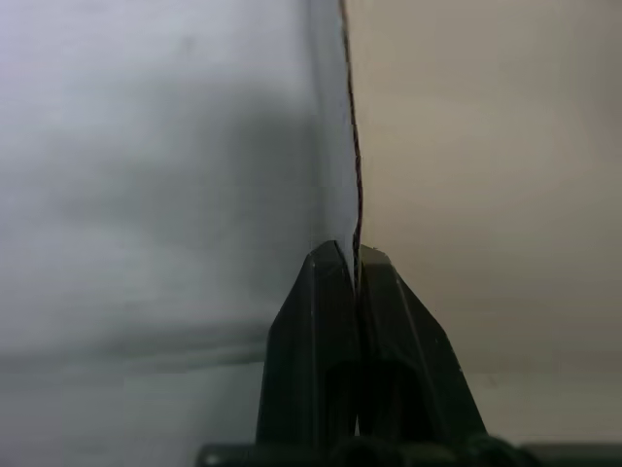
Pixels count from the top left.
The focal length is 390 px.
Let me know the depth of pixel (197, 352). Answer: About 9.1 centimeters.
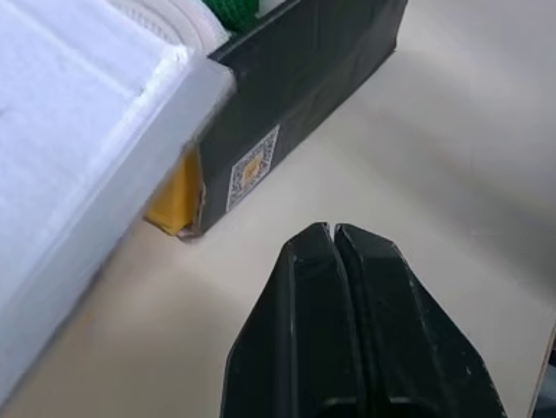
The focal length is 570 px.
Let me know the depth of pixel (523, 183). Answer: About 21.9 centimeters.
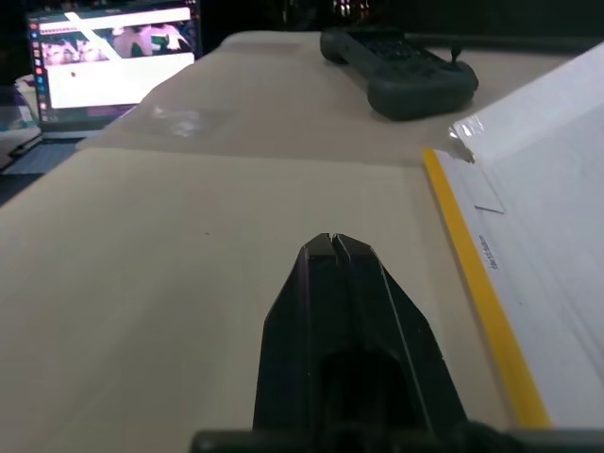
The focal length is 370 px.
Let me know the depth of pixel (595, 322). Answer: About 13.2 centimeters.
